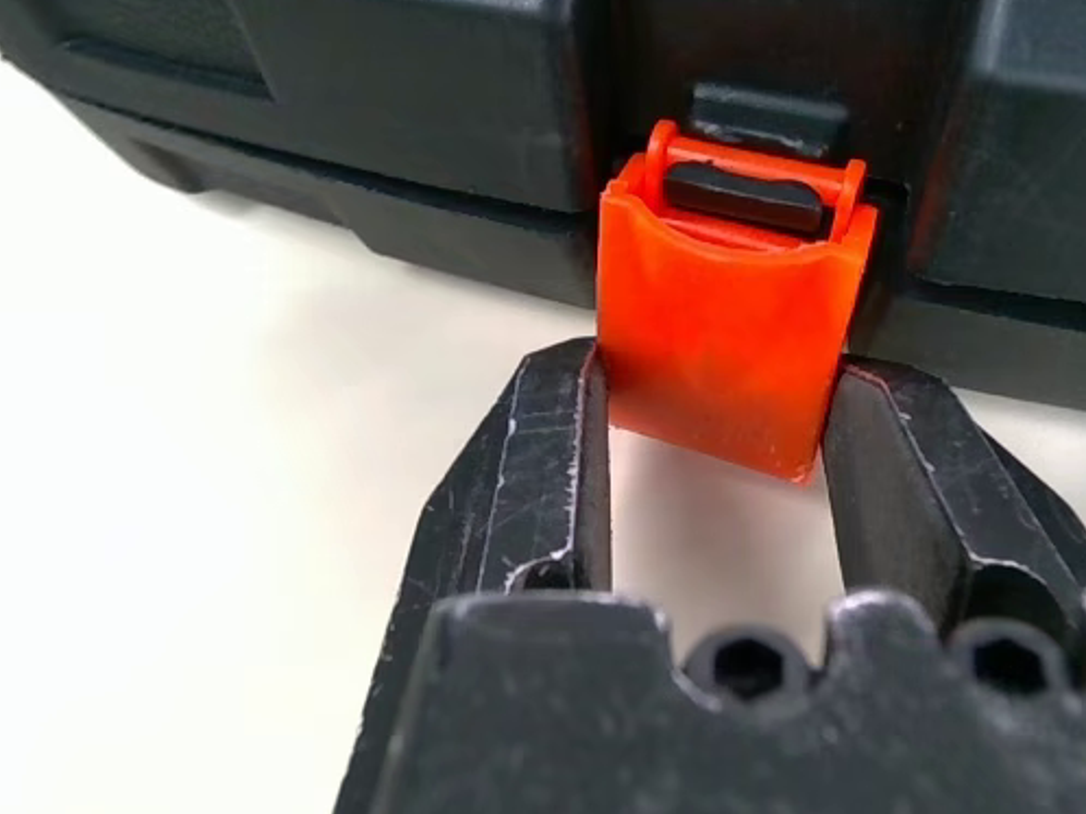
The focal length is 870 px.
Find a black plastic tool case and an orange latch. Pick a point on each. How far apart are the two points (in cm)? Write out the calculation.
Black plastic tool case: pixel (1082, 36), depth ≈ 7.1 cm
Orange latch: pixel (722, 308), depth ≈ 8.5 cm
Difference in the image plane ≈ 3.6 cm
Depth difference = 8.5 - 7.1 = 1.4 cm
Straight-line distance = sqrt(difference in the image plane^2 + depth difference^2) = sqrt(3.6^2 + 1.4^2) = 3.9 cm
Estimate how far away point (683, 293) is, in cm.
8.5
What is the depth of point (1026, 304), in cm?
9.5
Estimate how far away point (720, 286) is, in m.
0.083
